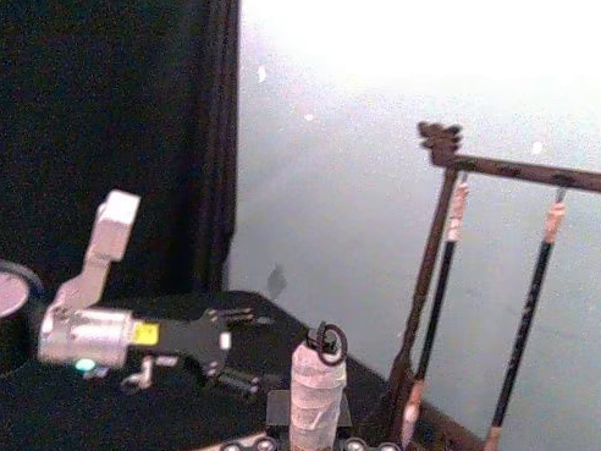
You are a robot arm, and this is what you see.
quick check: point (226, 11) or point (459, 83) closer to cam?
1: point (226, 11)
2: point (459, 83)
2: point (459, 83)
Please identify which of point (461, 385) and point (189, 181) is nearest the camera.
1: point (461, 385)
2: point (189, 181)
1: point (461, 385)
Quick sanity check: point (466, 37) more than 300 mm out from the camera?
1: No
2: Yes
2: Yes
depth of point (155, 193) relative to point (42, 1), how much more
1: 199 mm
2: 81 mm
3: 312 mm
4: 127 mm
1: 199 mm
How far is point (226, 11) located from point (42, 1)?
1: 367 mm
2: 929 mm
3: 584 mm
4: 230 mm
1: 367 mm
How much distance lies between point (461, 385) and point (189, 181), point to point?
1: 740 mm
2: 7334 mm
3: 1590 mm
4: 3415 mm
1: 740 mm
